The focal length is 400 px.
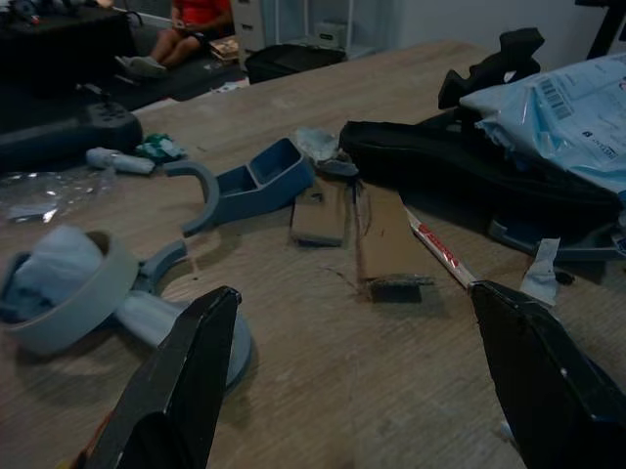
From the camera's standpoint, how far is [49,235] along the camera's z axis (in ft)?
0.791

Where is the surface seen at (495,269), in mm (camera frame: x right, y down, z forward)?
(124, 21, 285)

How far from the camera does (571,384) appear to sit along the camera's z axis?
0.068 meters

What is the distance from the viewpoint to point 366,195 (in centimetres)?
33.8

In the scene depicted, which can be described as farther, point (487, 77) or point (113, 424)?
point (487, 77)

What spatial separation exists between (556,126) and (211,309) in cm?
32.8

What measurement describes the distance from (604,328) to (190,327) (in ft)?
0.855

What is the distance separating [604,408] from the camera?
0.064 metres

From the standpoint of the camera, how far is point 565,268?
11.16 inches

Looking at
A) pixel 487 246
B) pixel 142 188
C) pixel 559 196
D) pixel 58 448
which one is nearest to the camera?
pixel 58 448

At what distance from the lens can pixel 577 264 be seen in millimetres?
286

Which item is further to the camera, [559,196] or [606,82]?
[606,82]

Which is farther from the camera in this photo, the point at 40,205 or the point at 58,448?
the point at 40,205

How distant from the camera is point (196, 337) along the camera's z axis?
0.262 ft

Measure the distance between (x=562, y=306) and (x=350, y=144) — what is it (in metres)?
0.201

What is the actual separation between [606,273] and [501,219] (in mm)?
77

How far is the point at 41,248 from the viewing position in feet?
0.774

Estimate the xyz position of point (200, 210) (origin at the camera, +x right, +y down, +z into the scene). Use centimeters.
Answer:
(-10.3, -2.4, 34.6)

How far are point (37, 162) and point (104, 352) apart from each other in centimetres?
24.5

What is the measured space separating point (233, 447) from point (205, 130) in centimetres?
36.1

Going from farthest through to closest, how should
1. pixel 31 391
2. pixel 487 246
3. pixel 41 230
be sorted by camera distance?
pixel 41 230 > pixel 487 246 > pixel 31 391

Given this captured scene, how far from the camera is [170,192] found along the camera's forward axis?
369mm

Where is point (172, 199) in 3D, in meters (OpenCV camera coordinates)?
(-0.132, -0.035, 0.361)
